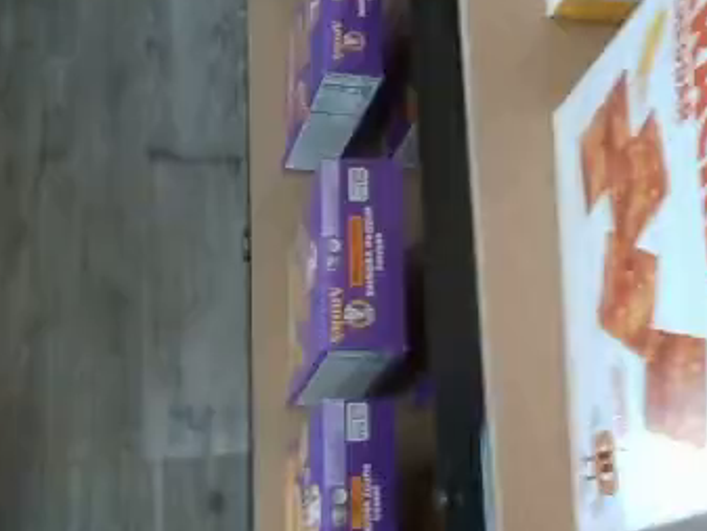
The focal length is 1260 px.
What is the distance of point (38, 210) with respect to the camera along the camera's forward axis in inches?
44.26

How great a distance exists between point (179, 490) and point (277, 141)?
0.304m

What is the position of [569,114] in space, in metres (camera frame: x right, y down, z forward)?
(0.068, -0.048, 0.396)

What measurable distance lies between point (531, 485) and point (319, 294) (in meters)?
0.507

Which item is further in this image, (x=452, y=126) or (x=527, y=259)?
(x=452, y=126)

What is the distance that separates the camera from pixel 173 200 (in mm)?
1149

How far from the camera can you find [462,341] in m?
0.422

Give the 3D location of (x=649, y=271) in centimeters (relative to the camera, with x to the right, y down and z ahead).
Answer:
(7.6, 0.2, 31.9)

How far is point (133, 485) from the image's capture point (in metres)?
1.069

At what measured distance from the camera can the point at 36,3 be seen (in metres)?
1.184

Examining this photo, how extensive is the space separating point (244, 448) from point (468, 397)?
700 mm

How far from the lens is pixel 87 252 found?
3.677 feet

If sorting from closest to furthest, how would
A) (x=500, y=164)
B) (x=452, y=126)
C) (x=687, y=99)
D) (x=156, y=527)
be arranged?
(x=687, y=99)
(x=500, y=164)
(x=452, y=126)
(x=156, y=527)

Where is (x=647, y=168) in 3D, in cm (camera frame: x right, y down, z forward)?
(7.7, -2.5, 32.4)

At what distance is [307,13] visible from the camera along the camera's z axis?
100.0cm

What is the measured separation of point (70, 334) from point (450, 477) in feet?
2.381

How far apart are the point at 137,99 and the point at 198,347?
0.778ft

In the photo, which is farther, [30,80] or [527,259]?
[30,80]

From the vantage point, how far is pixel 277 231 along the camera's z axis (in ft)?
3.574

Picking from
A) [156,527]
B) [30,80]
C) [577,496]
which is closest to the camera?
[577,496]

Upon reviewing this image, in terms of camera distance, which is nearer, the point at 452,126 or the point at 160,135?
the point at 452,126

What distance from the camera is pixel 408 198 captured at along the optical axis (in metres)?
1.083

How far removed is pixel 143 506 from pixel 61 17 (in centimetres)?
44.8
